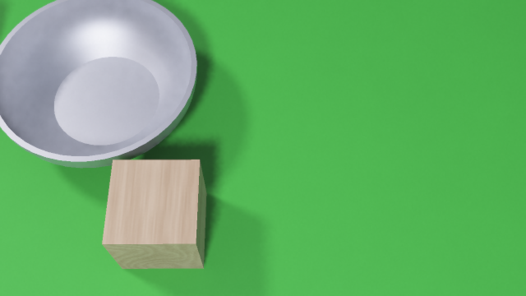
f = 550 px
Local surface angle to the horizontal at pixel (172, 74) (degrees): 38
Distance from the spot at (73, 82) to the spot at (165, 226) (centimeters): 12.4
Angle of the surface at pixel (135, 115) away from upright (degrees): 90
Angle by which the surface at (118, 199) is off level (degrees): 0
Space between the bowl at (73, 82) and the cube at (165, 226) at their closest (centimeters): 0.5
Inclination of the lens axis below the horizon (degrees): 63
